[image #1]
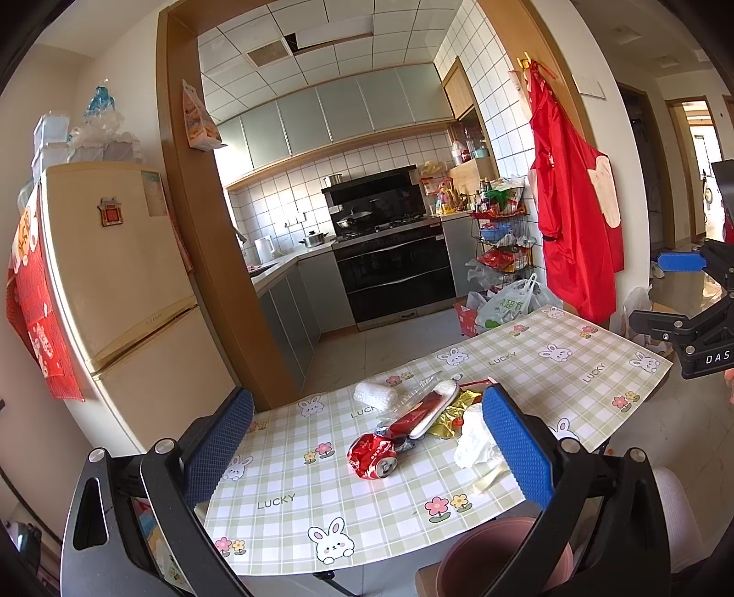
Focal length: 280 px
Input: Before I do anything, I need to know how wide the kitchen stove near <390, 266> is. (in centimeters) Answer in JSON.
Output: {"estimate_cm": 89.8}
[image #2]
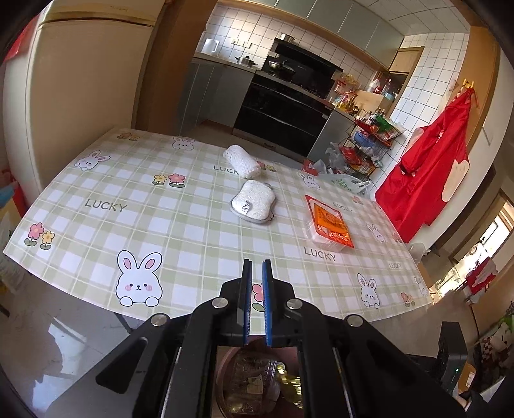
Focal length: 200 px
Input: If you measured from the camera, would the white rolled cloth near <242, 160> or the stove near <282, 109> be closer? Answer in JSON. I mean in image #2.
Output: {"estimate": "white rolled cloth"}
